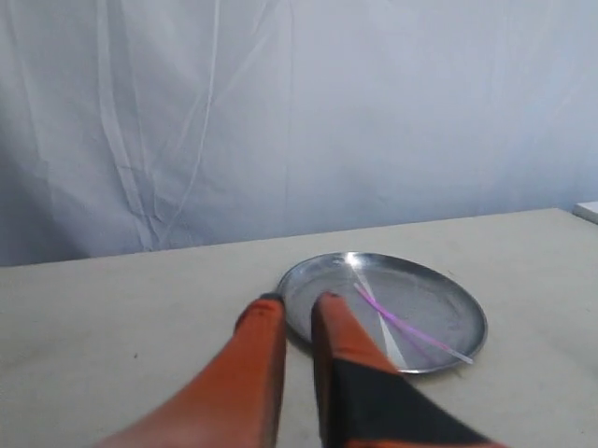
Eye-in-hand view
point (271,85) camera distance	77 centimeters
foreground pick, point (357,206) vs point (212,386)	point (212,386)
depth to point (348,333)	9 centimeters
range to point (303,200)	88 centimeters
